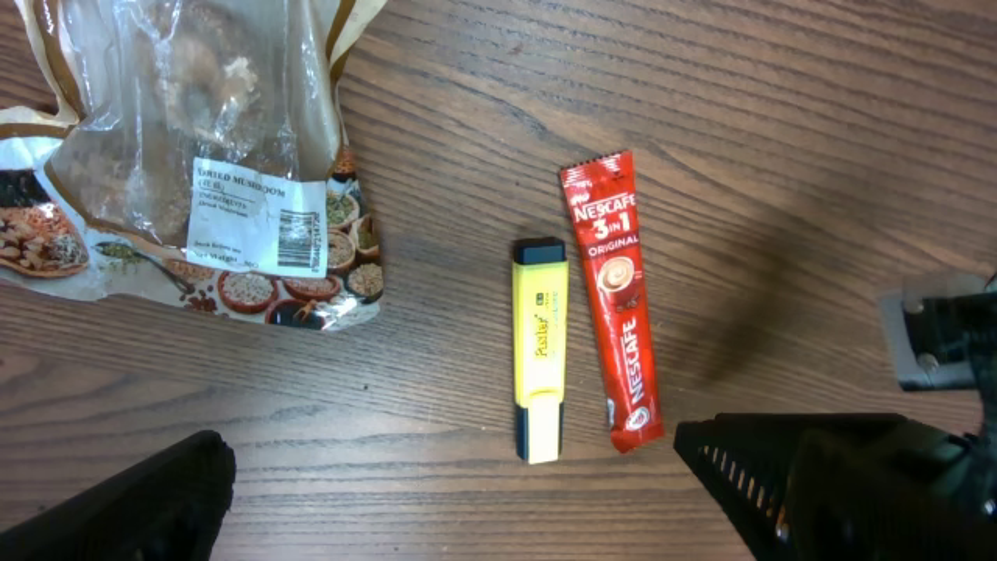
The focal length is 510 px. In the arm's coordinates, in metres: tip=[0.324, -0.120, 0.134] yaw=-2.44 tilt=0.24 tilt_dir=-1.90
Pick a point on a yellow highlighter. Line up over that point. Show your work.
Yellow highlighter: at (538, 254)
Spot straight below the gripper: (432, 254)
Error right in the image: about 0.045 m
Error up in the image: about 0.001 m
Image right, in the arm's axes = (cos(yaw), sin(yaw)) = (cos(-2.44), sin(-2.44)) = (-0.764, -0.645)
Image up, in the arm's axes = (-sin(yaw), cos(yaw)) = (0.645, -0.764)
Move = error right * image right + error up * image up = 0.045 * (-0.764, -0.645) + 0.001 * (0.645, -0.764) = (-0.034, -0.030) m
New position = tip + move = (0.324, -0.120) + (-0.034, -0.030) = (0.290, -0.150) m
Distance to move = sqrt((-0.034)^2 + (-0.030)^2) = 0.045 m
Lined up before the move (within 0.02 m)? 0.045 >= 0.02, so no
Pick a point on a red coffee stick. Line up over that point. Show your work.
Red coffee stick: at (597, 181)
Spot straight below the gripper: (432, 254)
Error right in the image: about 0.073 m
Error up in the image: about 0.031 m
Image right, in the arm's axes = (cos(yaw), sin(yaw)) = (cos(-2.44), sin(-2.44)) = (-0.764, -0.645)
Image up, in the arm's axes = (-sin(yaw), cos(yaw)) = (0.645, -0.764)
Move = error right * image right + error up * image up = 0.073 * (-0.764, -0.645) + 0.031 * (0.645, -0.764) = (-0.036, -0.071) m
New position = tip + move = (0.324, -0.120) + (-0.036, -0.071) = (0.288, -0.191) m
Distance to move = sqrt((-0.036)^2 + (-0.071)^2) = 0.080 m
Lined up before the move (within 0.02 m)? 0.080 >= 0.02, so no
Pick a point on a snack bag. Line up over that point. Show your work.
Snack bag: at (181, 197)
Spot straight below the gripper: (432, 254)
Error right in the image: about -0.089 m
Error up in the image: about 0.033 m
Image right, in the arm's axes = (cos(yaw), sin(yaw)) = (cos(-2.44), sin(-2.44)) = (-0.764, -0.645)
Image up, in the arm's axes = (-sin(yaw), cos(yaw)) = (0.645, -0.764)
Move = error right * image right + error up * image up = -0.089 * (-0.764, -0.645) + 0.033 * (0.645, -0.764) = (0.089, 0.032) m
New position = tip + move = (0.324, -0.120) + (0.089, 0.032) = (0.413, -0.088) m
Distance to move = sqrt(0.089^2 + 0.032^2) = 0.095 m
Lined up before the move (within 0.02 m)? 0.095 >= 0.02, so no
